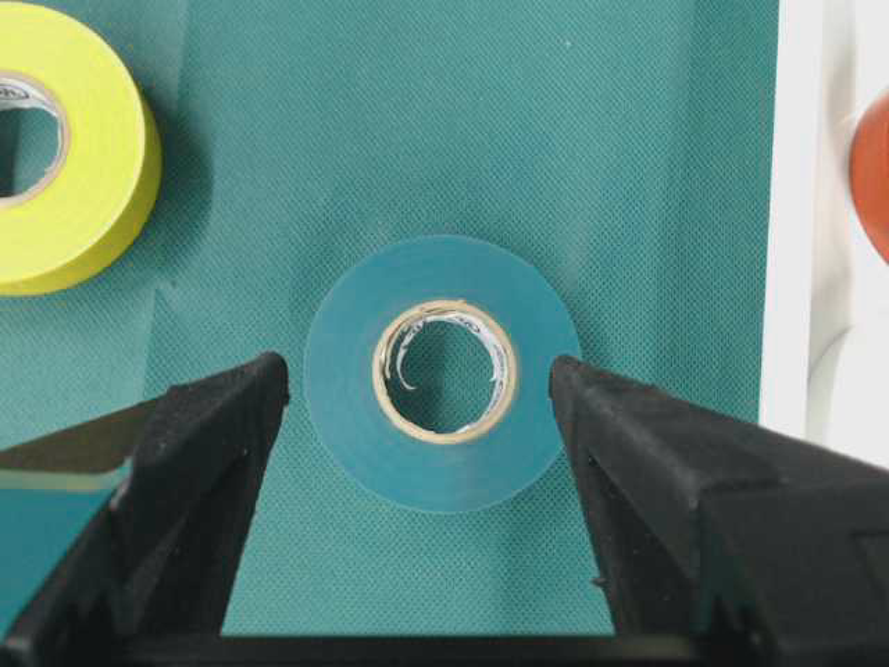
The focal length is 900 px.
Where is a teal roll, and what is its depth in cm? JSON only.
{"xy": [442, 460], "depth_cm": 22.7}
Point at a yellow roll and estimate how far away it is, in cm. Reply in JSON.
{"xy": [71, 153], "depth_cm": 22.8}
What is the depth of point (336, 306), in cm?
23.0
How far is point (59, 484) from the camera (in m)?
0.091
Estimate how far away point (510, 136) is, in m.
0.257
